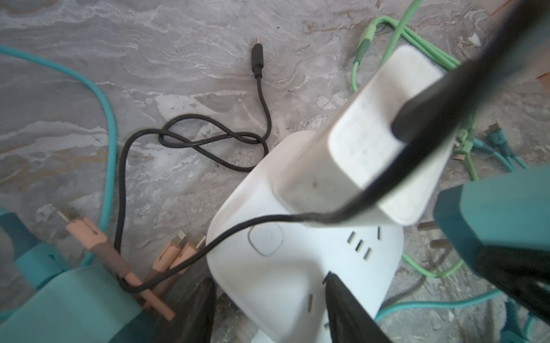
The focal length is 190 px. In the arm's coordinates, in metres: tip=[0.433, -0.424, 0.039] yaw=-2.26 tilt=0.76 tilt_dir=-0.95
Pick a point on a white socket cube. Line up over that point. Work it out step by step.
White socket cube: at (297, 267)
Going straight down, the gripper lands at: (268, 286)
Offset right in the picture ≈ 0.014 m
Offset up in the picture ≈ 0.009 m
Picture right, in the arm's axes = (cos(yaw), sin(yaw)) = (cos(-2.26), sin(-2.26)) = (-0.636, -0.772)
Picture up, in the arm's axes = (-sin(yaw), cos(yaw)) = (0.772, -0.636)
Move = offset right × picture right + offset up × picture up = 0.014 × (-0.636, -0.772) + 0.009 × (0.772, -0.636) = (-0.002, -0.017) m
Target = tip + move = (0.433, -0.424) + (-0.002, -0.017) = (0.431, -0.441) m
Distance to move = √((-0.002)² + (-0.017)²) = 0.017 m
Already lined up (within 0.02 m)? 0.017 < 0.02, so yes
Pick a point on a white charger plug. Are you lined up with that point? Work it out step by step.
White charger plug: at (357, 149)
Going straight down, the gripper lands at: (268, 286)
Offset right in the picture ≈ 0.009 m
Offset up in the picture ≈ 0.044 m
Picture right, in the arm's axes = (cos(yaw), sin(yaw)) = (cos(-2.26), sin(-2.26)) = (-0.636, -0.772)
Picture up, in the arm's axes = (-sin(yaw), cos(yaw)) = (0.772, -0.636)
Move = offset right × picture right + offset up × picture up = 0.009 × (-0.636, -0.772) + 0.044 × (0.772, -0.636) = (0.028, -0.035) m
Target = tip + move = (0.433, -0.424) + (0.028, -0.035) = (0.461, -0.459) m
Distance to move = √(0.028² + (-0.035)²) = 0.045 m
Lined up (within 0.02 m)? 0.045 ≥ 0.02, so no
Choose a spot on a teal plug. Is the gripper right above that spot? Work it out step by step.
Teal plug: at (490, 213)
Going straight down, the gripper lands at: (268, 286)
Offset right in the picture ≈ 0.089 m
Offset up in the picture ≈ 0.030 m
Picture right, in the arm's axes = (cos(yaw), sin(yaw)) = (cos(-2.26), sin(-2.26)) = (-0.636, -0.772)
Picture up, in the arm's axes = (-sin(yaw), cos(yaw)) = (0.772, -0.636)
Move = offset right × picture right + offset up × picture up = 0.089 × (-0.636, -0.772) + 0.030 × (0.772, -0.636) = (-0.033, -0.088) m
Target = tip + move = (0.433, -0.424) + (-0.033, -0.088) = (0.400, -0.512) m
Distance to move = √((-0.033)² + (-0.088)²) = 0.094 m
Lined up (within 0.02 m)? 0.094 ≥ 0.02, so no
